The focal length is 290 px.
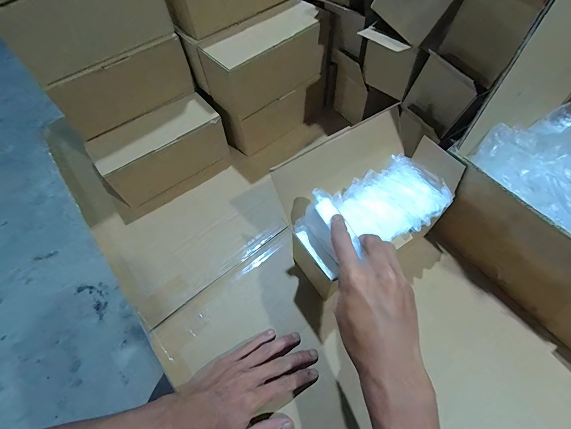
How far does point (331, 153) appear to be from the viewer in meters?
0.47

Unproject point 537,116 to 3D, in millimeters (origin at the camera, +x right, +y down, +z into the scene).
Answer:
(412, -160, 467)

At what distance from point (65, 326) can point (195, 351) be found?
1044mm

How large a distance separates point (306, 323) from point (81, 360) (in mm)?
1098

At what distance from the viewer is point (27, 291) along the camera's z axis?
1197 millimetres

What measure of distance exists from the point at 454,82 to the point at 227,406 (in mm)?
511

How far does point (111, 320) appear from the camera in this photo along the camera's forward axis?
1.13m

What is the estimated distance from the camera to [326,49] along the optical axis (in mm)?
536

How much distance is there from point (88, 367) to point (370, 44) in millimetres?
1352

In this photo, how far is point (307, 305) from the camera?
0.43m

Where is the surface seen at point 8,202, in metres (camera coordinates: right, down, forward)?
(-1.385, -0.058, 1.429)

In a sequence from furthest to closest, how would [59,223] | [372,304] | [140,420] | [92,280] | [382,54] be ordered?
[59,223]
[92,280]
[382,54]
[140,420]
[372,304]

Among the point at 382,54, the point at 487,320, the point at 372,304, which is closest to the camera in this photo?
the point at 372,304

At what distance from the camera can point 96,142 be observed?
491mm

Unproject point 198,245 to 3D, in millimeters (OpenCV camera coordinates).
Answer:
(-147, 52, 484)

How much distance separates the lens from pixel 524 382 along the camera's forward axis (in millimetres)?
362

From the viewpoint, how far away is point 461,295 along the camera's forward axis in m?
0.42

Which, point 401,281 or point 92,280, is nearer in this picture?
point 401,281

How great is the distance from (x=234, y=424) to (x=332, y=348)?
152 mm

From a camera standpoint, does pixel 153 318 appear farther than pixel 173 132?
No

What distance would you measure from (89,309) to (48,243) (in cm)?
42.5

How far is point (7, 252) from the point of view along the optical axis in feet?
4.26
